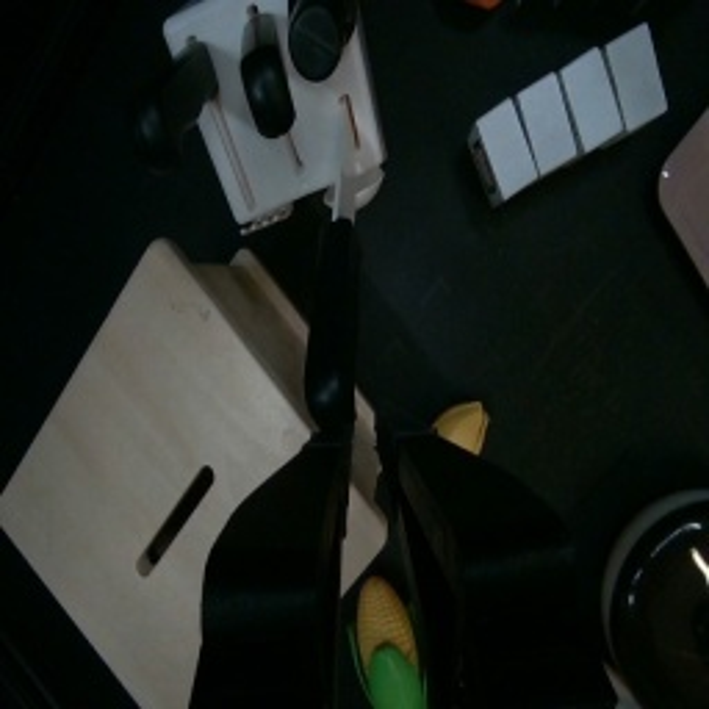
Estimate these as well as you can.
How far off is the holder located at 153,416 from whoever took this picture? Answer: 8.0 inches
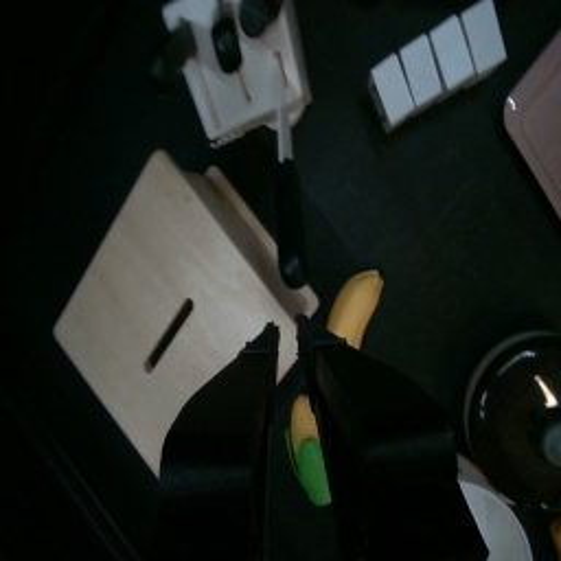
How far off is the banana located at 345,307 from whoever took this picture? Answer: 12.0 inches
